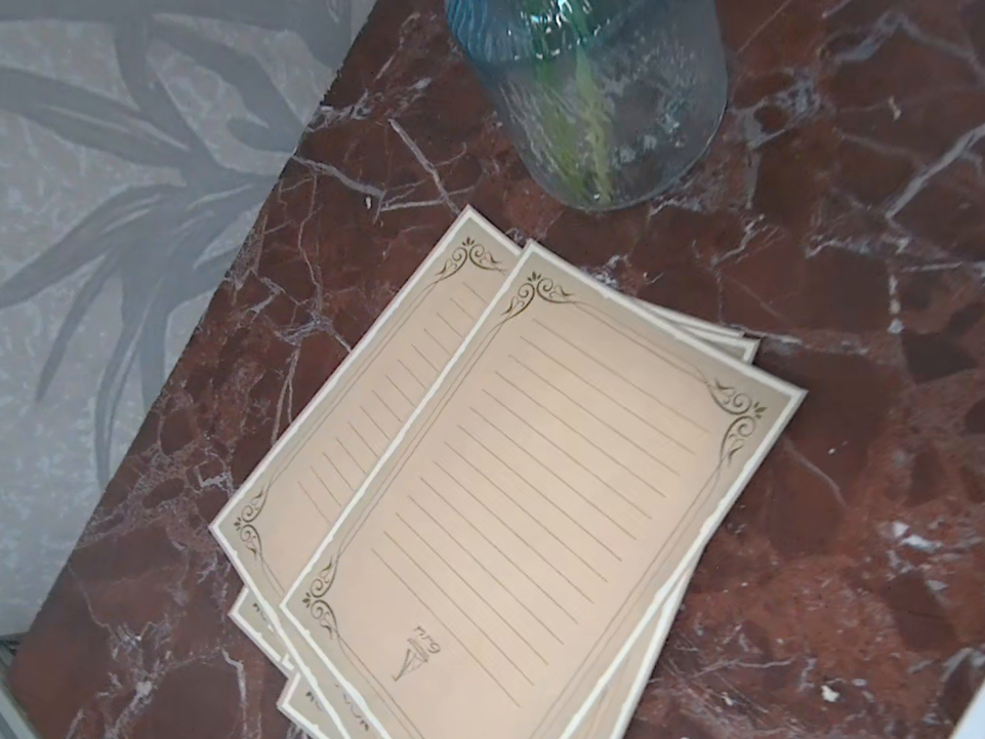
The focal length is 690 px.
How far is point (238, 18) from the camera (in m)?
0.511
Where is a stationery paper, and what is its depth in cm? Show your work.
Position in the image: (543, 500)
Edges: (379, 735), (668, 323)
Size in the image = sqrt((668 - 379)^2 + (735 - 323)^2) = 503 px
Physical size: about 25.4 cm
Depth = focal length * physical size / size in the image = 690 * 25.4 / 503 = 34.8 cm
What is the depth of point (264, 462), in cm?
44.9
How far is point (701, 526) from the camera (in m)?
0.321
